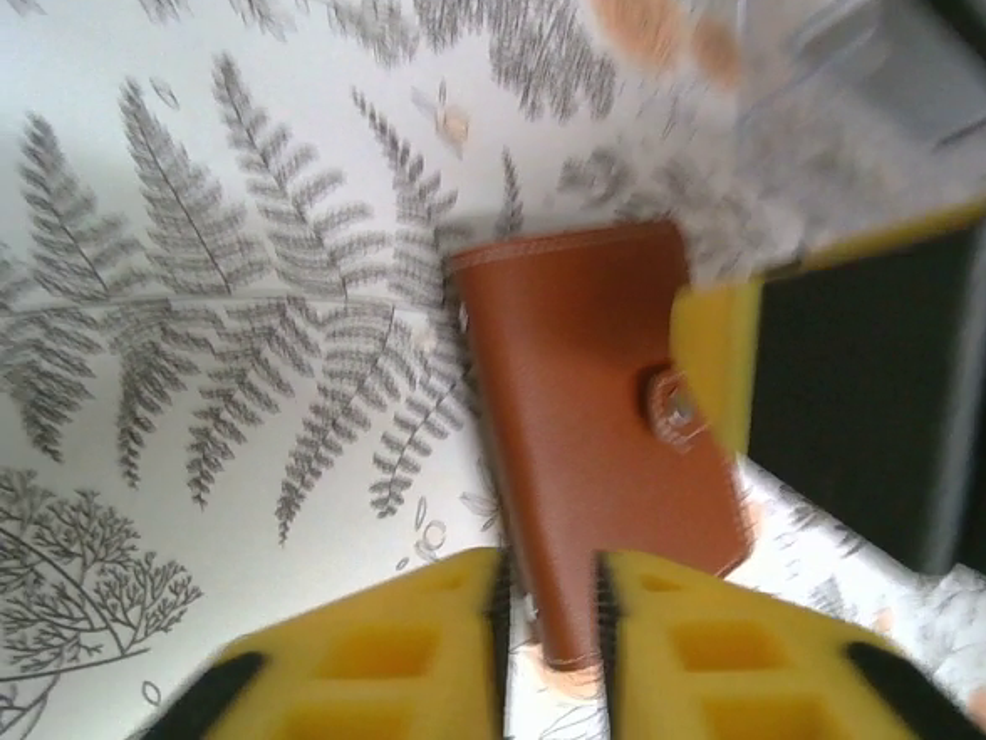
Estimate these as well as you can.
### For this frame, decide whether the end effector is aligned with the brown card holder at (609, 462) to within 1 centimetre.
nope

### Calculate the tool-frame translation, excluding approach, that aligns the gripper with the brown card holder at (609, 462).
right: 0.6 inches and down: 1.1 inches

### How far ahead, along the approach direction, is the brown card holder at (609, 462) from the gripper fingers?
2.6 inches

